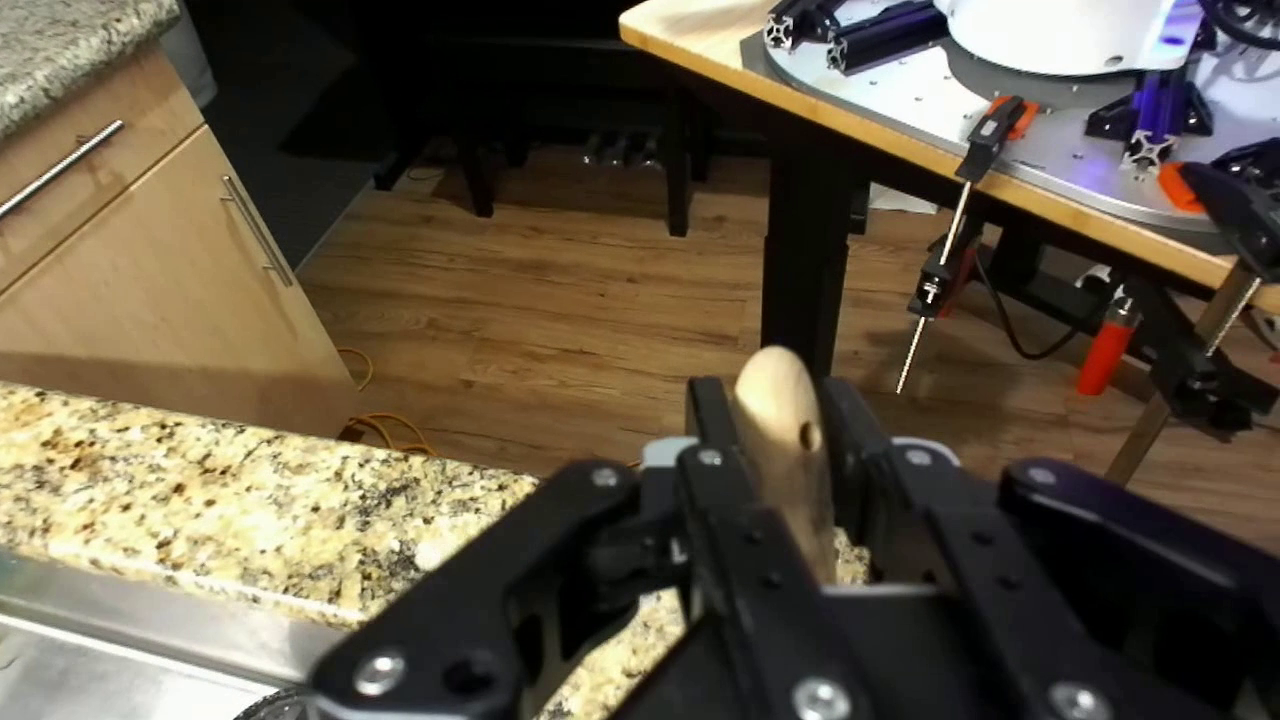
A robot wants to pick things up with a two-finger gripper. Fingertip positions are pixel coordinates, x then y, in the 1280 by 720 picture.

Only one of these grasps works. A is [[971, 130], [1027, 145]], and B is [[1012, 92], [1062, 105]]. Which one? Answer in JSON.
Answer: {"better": "A", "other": "misses"}

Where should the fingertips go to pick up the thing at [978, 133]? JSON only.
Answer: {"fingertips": [[939, 142], [1032, 173]]}

